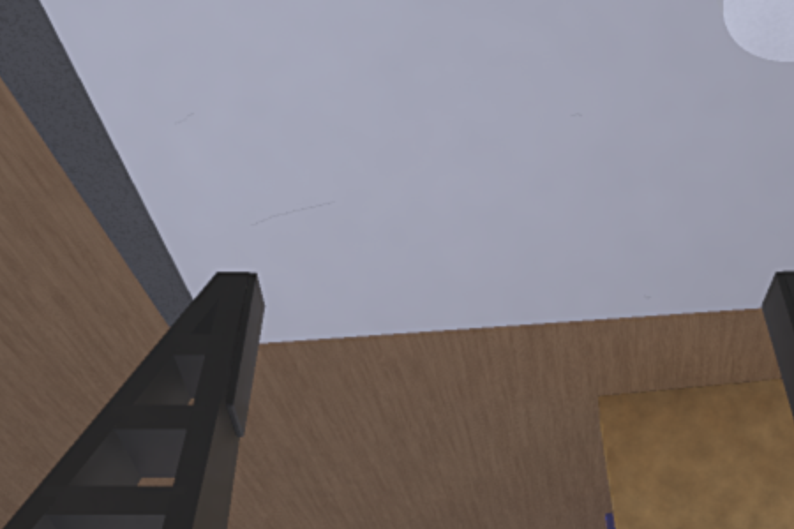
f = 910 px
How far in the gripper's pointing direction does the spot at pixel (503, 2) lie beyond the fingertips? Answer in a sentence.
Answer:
The remaining forward travel before the fingers are even with the spot at pixel (503, 2) is 0.191 metres.
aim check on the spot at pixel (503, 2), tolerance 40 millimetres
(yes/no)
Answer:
no
